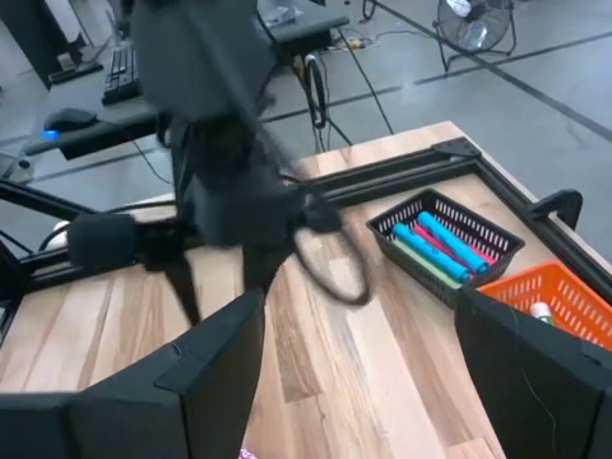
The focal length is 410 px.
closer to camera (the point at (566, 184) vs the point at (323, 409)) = The point at (323, 409)
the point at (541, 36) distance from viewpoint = 3.2 m
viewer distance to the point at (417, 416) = 0.4 m
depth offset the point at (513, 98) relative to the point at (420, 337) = 2.1 m
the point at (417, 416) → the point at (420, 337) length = 0.1 m
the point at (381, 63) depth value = 3.4 m
